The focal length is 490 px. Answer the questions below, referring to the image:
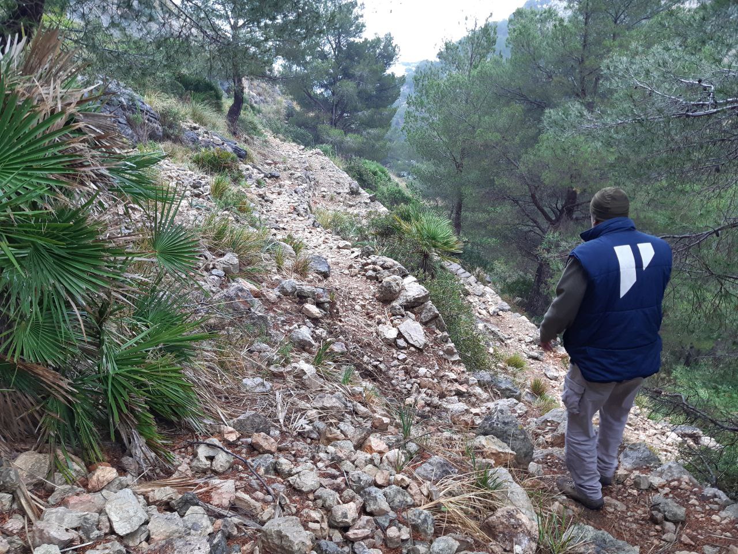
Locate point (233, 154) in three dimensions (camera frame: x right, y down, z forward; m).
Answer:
(-2.93, -2.64, 10.55)

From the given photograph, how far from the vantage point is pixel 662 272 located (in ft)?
9.44

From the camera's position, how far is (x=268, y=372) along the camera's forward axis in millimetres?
3801

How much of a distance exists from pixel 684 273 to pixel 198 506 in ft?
16.6

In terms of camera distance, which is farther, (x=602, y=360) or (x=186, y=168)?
(x=186, y=168)

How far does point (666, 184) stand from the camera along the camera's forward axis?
5832 millimetres

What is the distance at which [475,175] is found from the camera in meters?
14.9

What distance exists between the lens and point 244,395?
338 centimetres

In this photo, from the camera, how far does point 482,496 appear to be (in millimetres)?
2844

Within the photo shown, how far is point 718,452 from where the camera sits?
4.10 metres

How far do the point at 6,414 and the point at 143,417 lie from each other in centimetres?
57

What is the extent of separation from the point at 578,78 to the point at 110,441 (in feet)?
47.2

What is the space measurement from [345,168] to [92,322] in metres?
17.6

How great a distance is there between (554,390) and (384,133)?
22.9 m

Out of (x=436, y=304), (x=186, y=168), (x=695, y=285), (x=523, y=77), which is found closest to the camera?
(x=695, y=285)

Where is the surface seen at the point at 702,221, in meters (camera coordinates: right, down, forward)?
(5.05, -0.84, 7.36)

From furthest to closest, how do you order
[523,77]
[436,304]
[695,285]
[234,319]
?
1. [523,77]
2. [436,304]
3. [695,285]
4. [234,319]

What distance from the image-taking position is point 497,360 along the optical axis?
7.03 m

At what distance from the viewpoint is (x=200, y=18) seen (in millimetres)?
6586

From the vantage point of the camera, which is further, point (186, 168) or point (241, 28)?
point (186, 168)

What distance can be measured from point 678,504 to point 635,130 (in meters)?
3.80

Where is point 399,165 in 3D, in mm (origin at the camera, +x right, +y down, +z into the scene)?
(2758, -10167, 44344)

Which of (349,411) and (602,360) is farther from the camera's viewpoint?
(349,411)
